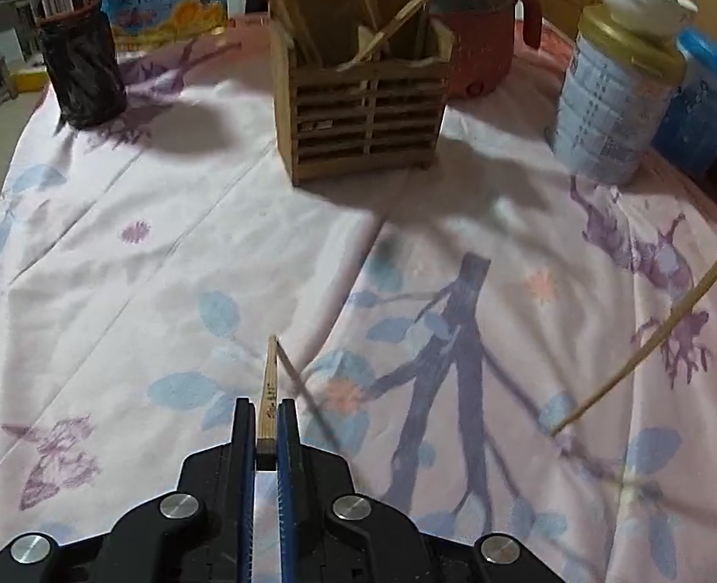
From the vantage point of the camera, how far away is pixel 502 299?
1.235ft

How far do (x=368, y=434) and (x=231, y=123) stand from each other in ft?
1.133

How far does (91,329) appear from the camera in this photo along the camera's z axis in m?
0.309

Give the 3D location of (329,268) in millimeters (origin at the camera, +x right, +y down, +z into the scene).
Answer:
(-22, -18, 372)

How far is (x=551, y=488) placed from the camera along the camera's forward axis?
289 millimetres

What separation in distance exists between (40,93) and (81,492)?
2249mm

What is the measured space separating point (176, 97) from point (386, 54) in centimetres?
26.9

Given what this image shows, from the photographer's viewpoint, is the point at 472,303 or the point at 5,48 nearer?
the point at 472,303

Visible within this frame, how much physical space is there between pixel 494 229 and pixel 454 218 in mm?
38

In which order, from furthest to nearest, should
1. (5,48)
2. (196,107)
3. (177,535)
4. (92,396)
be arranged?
(5,48) > (196,107) > (92,396) > (177,535)

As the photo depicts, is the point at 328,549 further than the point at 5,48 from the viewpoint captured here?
No

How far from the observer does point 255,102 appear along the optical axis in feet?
1.611

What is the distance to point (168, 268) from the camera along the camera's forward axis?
1.156 feet

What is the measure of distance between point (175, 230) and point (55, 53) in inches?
9.70

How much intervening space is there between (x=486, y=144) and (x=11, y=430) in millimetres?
515

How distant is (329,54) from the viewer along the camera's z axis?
365mm

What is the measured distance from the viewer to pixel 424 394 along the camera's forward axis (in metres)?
0.320

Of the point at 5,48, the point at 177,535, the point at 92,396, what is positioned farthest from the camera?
the point at 5,48

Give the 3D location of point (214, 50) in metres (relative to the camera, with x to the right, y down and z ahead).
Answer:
(-0.165, -0.298, 0.516)

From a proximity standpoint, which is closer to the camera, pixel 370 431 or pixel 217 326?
pixel 370 431

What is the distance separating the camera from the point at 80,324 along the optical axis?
0.309 meters

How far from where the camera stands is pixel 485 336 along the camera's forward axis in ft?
1.164

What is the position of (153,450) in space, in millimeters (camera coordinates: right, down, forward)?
(-126, 101, 269)
